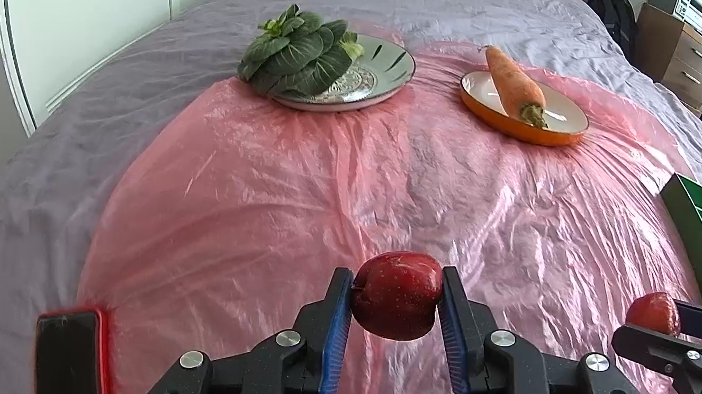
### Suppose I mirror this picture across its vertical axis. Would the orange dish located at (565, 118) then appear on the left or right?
left

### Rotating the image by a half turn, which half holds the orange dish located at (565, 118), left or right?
left

